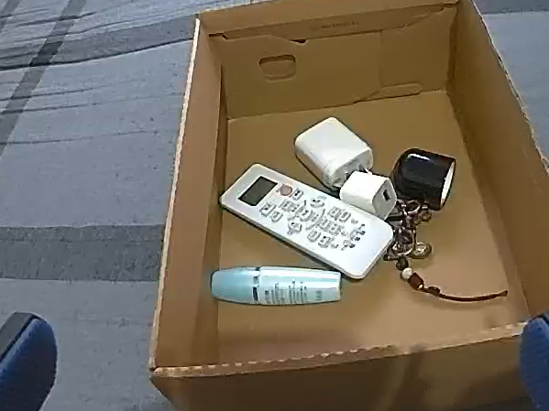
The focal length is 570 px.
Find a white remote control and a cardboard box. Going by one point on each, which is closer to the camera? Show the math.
White remote control: pixel (340, 236), depth ≈ 38.5 cm
Cardboard box: pixel (407, 63), depth ≈ 47.6 cm
Comparison: 38.5 < 47.6
Closer: white remote control
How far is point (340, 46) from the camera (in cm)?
46.1
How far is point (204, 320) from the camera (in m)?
0.335
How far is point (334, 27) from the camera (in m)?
0.448
